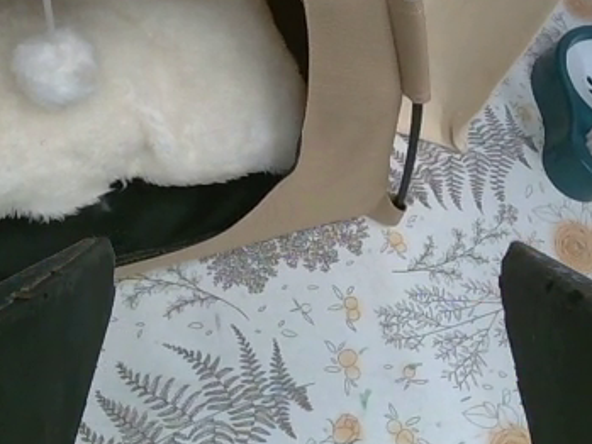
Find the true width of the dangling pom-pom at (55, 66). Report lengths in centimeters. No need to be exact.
~4 centimeters

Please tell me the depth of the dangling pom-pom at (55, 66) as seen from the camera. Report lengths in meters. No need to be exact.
~0.31 meters

